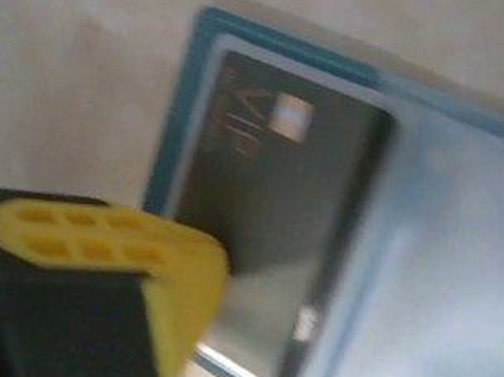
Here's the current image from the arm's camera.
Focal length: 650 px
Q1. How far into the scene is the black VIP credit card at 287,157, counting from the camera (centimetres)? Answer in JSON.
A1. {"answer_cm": 17.9}

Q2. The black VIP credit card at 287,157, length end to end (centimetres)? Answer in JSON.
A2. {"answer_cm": 8.4}

